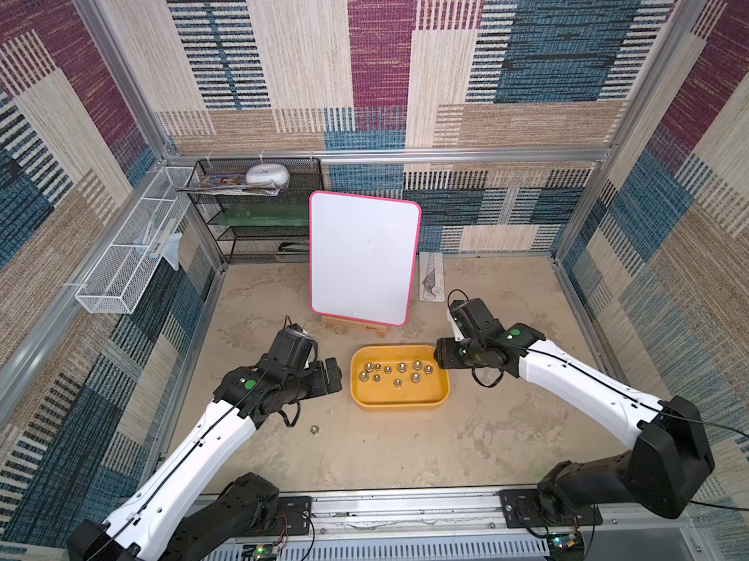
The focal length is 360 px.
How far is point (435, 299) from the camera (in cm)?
111.2
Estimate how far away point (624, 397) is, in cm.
46.5
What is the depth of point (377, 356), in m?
0.96
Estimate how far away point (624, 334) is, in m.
0.96
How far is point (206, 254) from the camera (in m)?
1.19
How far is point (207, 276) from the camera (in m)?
1.20
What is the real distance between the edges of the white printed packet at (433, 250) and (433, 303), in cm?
20.9
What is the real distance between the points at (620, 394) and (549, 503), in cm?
31.7
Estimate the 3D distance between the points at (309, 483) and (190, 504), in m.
0.39
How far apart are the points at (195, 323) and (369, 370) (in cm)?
58.4
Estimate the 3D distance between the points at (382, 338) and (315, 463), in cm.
36.7
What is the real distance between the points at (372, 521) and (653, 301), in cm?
82.3
